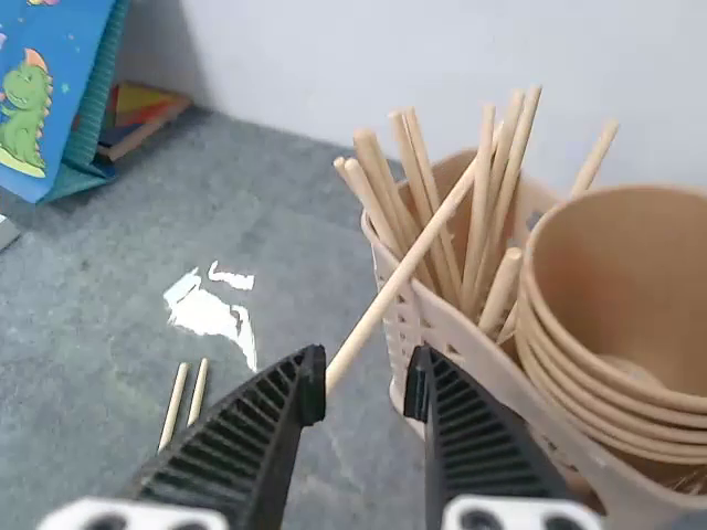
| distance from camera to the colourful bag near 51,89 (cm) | 45 |
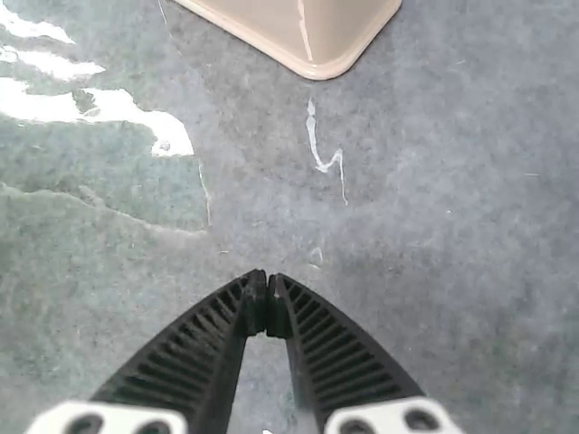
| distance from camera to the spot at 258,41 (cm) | 21 |
